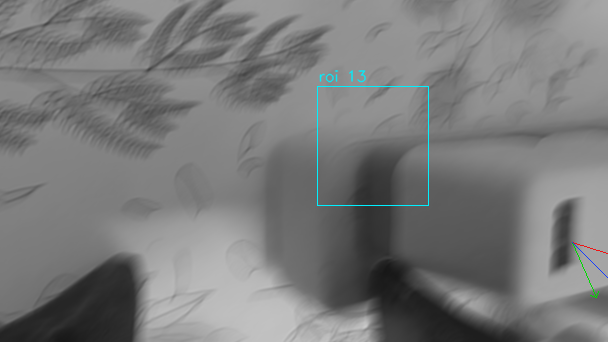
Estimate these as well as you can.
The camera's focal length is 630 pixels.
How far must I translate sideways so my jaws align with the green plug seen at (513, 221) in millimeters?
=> Something like 45 mm right.
